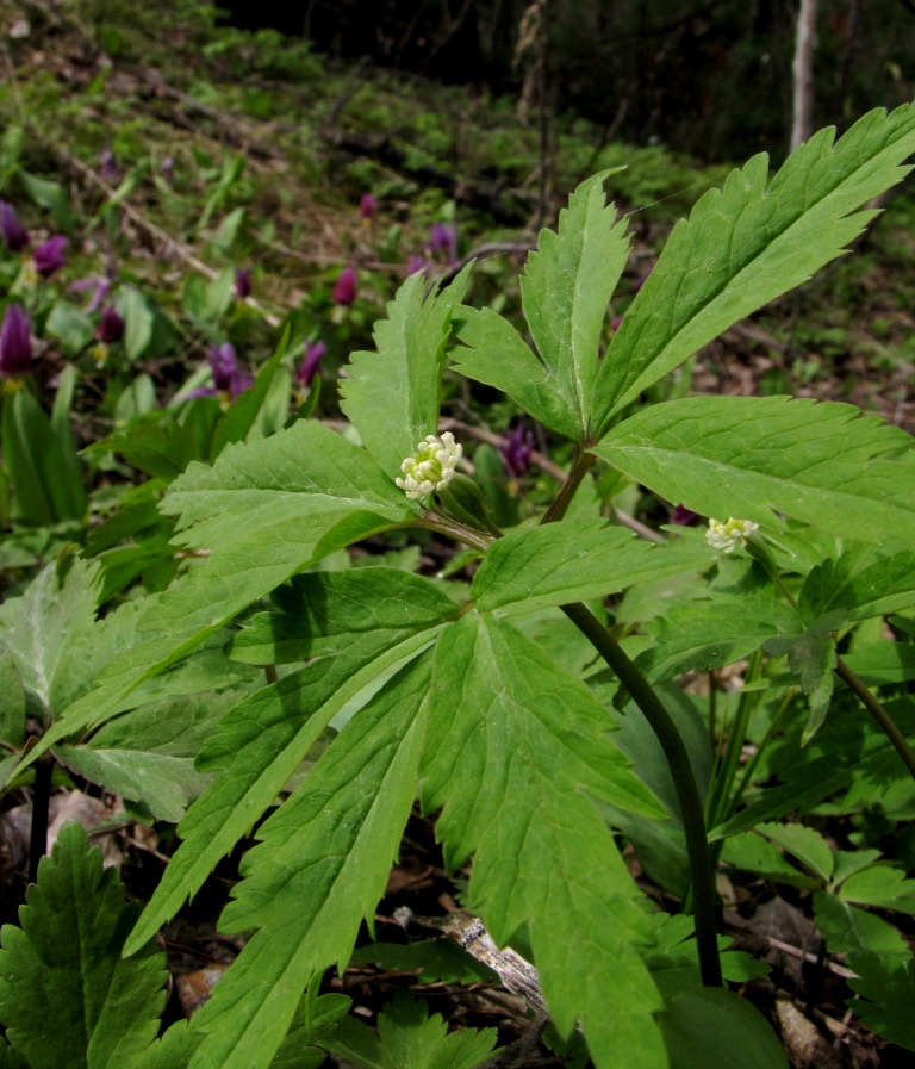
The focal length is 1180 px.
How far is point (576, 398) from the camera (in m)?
0.203
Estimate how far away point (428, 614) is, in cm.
18.4
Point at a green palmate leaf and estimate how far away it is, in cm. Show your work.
Pixel: (248, 542)
Endpoints: (30, 757), (355, 446)
Apparent size = sqrt((355 - 30)**2 + (757 - 446)**2) = 450 px
Physical size ~ 7.5 cm
Distance = focal length * physical size / apparent size = 1180 * 7.5 / 450 = 19.7 cm
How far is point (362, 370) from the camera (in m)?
0.220
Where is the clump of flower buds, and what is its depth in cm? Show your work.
Pixel: (430, 466)
Endpoints: (406, 495), (453, 435)
Apparent size = sqrt((453 - 406)**2 + (495 - 435)**2) = 76 px
Physical size ~ 1.2 cm
Distance = focal length * physical size / apparent size = 1180 * 1.2 / 76 = 18.6 cm
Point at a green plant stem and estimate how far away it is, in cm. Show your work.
Pixel: (679, 782)
Endpoints: (579, 603), (719, 986)
Apparent size = sqrt((719 - 579)**2 + (986 - 603)**2) = 408 px
Physical size ~ 6.6 cm
Distance = focal length * physical size / apparent size = 1180 * 6.6 / 408 = 19.1 cm
